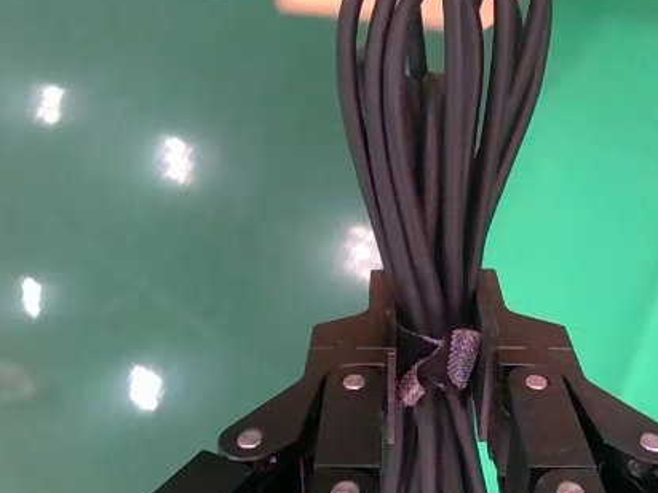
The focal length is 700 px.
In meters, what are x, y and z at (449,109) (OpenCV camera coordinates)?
(0.025, -0.028, 0.140)

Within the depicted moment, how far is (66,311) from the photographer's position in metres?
0.717

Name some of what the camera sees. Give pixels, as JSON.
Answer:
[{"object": "data cable", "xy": [443, 82]}]

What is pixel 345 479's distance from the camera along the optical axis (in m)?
0.096

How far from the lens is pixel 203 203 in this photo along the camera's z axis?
1.815 ft

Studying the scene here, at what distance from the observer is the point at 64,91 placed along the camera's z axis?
0.664 meters

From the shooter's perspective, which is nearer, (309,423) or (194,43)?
(309,423)

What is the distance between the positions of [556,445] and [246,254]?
1.441 feet

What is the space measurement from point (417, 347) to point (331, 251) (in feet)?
1.059

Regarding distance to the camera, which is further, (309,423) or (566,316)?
(566,316)

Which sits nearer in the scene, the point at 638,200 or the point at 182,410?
the point at 638,200

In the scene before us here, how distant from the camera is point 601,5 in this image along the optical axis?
338mm

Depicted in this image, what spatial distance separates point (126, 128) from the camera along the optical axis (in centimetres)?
60.8

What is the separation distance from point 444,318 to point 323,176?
1.064 feet

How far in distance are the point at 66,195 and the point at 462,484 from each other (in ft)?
2.014

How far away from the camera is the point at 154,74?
1.883 ft

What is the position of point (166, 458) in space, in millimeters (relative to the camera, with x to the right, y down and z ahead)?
(-145, 192, 634)

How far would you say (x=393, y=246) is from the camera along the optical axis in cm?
14.8
